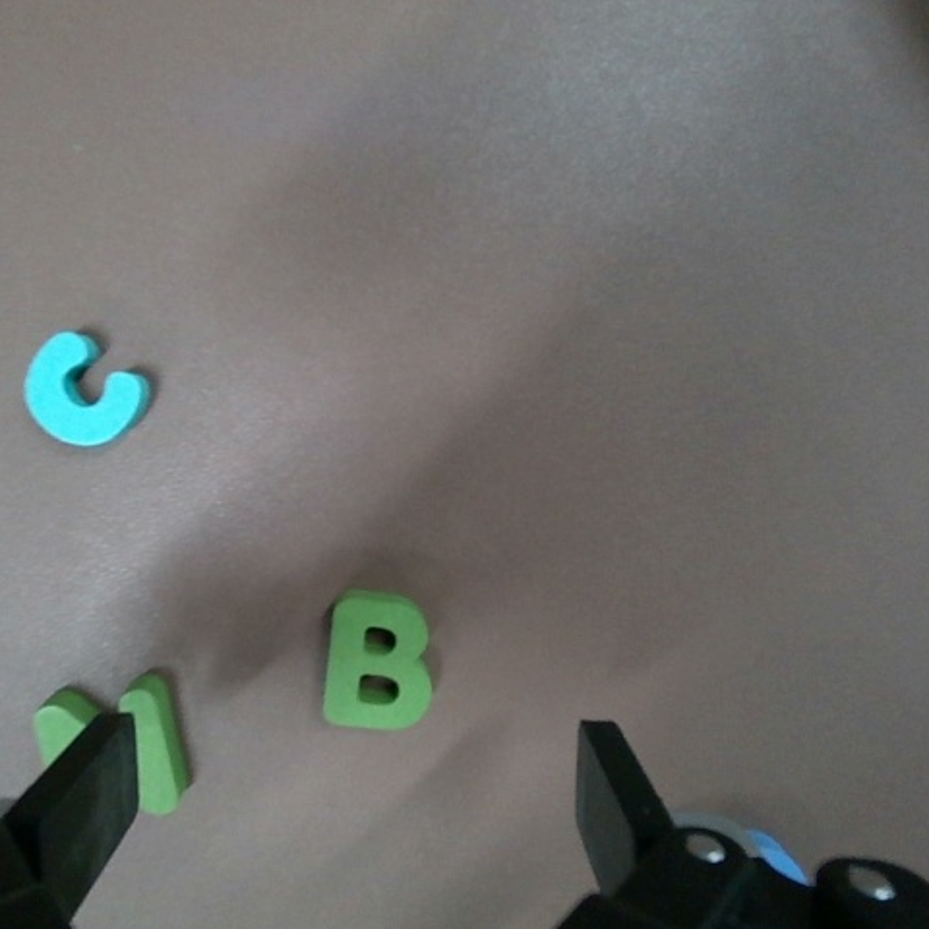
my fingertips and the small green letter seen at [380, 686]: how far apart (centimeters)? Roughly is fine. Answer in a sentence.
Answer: The small green letter seen at [380, 686] lies roughly 2 cm from the fingertips.
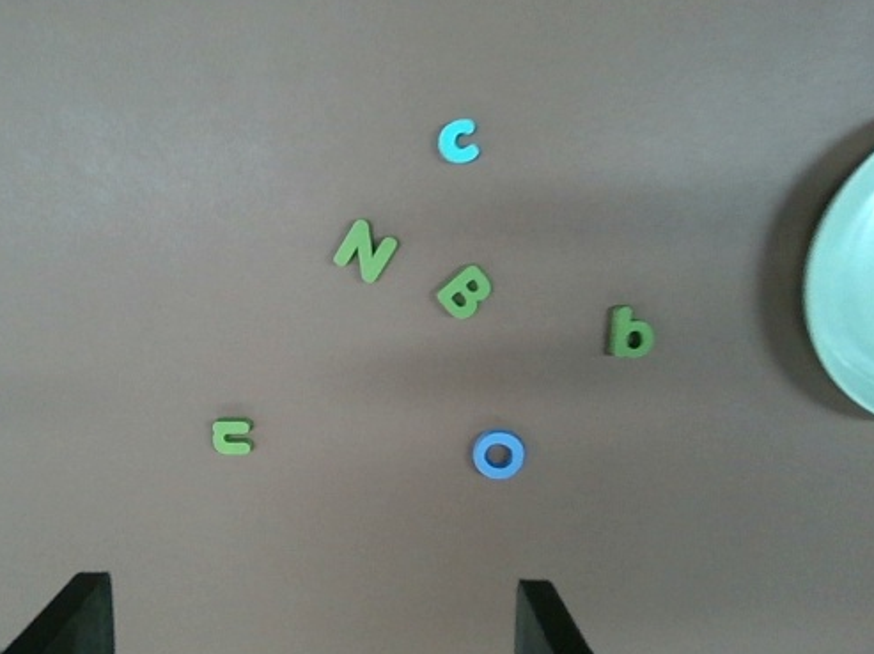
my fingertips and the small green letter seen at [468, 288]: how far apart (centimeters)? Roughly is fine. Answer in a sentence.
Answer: The small green letter seen at [468, 288] lies roughly 30 cm from the fingertips.
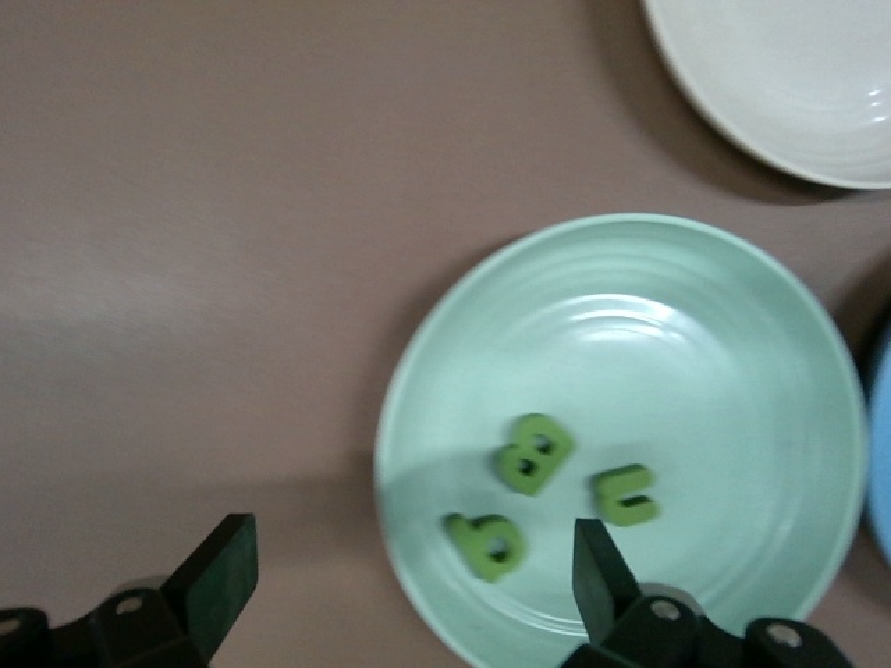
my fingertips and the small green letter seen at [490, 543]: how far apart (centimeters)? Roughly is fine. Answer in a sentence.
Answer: The small green letter seen at [490, 543] lies roughly 7 cm from the fingertips.
